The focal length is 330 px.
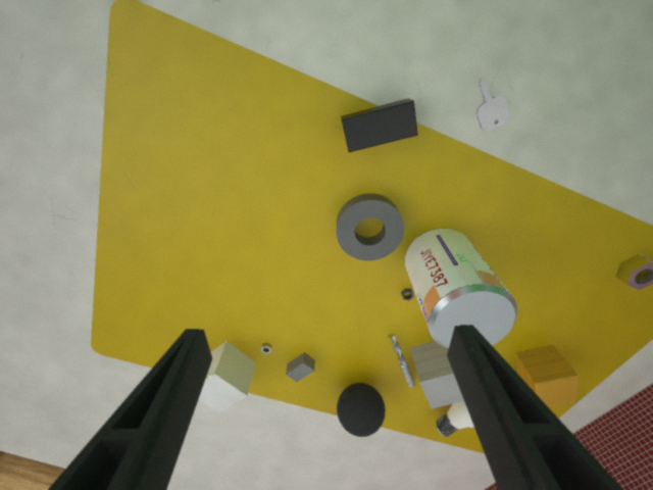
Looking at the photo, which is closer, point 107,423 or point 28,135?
point 107,423

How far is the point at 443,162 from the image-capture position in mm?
321

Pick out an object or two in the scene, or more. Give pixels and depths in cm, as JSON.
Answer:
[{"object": "nut", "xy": [407, 296], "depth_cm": 39.7}, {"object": "block", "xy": [380, 125], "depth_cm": 28.1}, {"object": "key", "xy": [492, 109], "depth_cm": 29.5}, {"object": "can", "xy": [457, 287], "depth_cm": 26.5}]

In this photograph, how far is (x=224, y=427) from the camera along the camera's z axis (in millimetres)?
532

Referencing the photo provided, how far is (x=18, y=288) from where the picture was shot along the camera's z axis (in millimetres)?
402

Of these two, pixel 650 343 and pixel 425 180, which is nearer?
pixel 425 180

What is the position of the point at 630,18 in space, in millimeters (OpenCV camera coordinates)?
(244, -182, 264)

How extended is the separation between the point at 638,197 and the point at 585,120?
0.361 ft

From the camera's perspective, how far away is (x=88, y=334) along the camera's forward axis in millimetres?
437

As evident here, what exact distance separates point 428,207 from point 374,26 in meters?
0.172

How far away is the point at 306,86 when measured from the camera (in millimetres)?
290

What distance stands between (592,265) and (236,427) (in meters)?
0.548

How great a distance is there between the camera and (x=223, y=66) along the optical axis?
283mm

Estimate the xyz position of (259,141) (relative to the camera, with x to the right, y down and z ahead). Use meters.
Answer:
(-0.064, -0.099, 0.313)

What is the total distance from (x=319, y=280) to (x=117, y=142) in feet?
0.819

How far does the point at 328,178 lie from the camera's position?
0.330m

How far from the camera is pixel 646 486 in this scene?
508mm

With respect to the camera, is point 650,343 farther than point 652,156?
Yes
